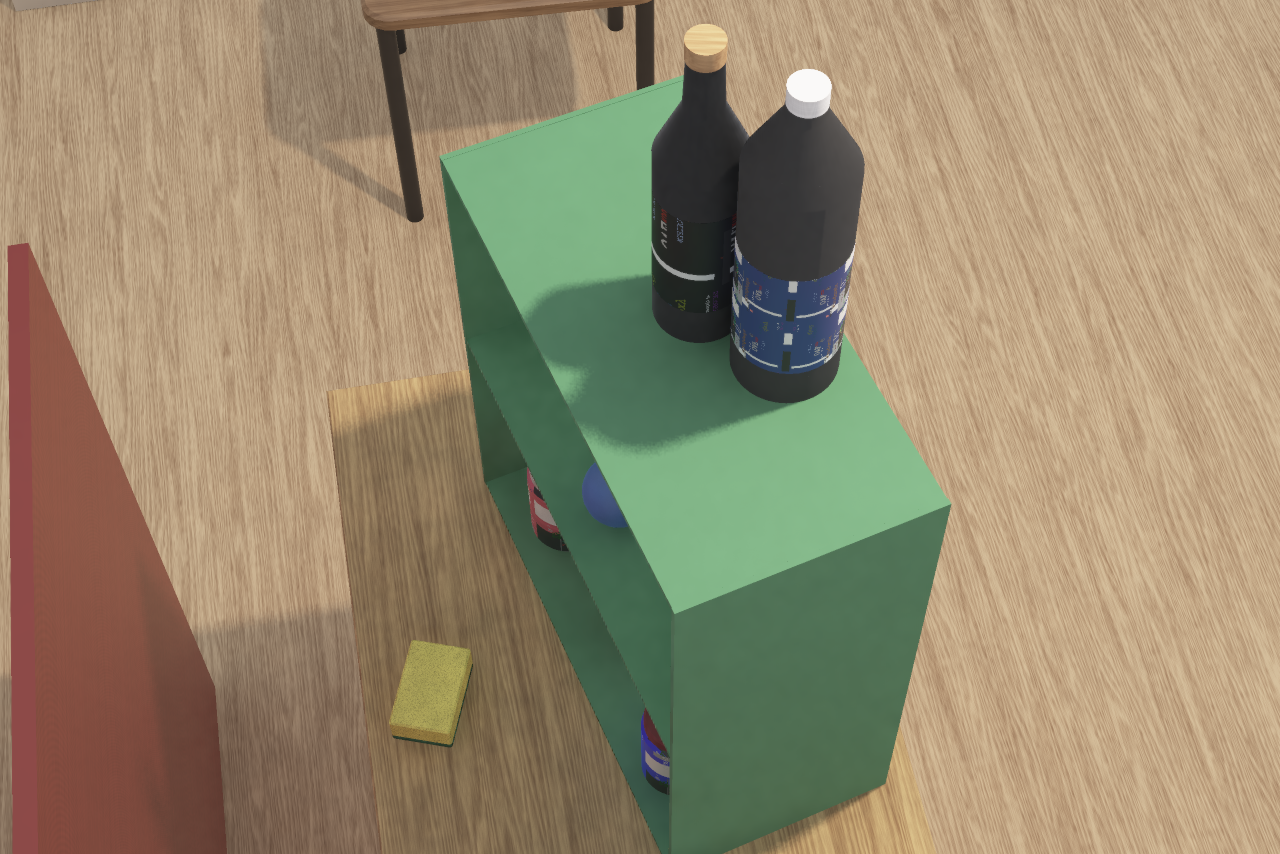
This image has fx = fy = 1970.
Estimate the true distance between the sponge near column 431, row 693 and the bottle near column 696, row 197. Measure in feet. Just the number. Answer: 2.4
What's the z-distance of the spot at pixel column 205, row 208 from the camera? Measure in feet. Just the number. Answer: 10.6
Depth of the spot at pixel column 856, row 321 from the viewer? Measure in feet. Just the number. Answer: 10.1
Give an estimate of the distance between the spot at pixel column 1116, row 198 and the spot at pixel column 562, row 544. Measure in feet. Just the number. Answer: 5.0
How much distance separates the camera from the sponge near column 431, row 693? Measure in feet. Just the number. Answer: 6.4
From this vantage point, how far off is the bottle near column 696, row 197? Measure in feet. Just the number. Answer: 4.7
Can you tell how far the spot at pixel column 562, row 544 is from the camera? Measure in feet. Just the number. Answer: 6.7
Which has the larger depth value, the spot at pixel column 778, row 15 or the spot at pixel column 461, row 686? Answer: spot at pixel column 778, row 15
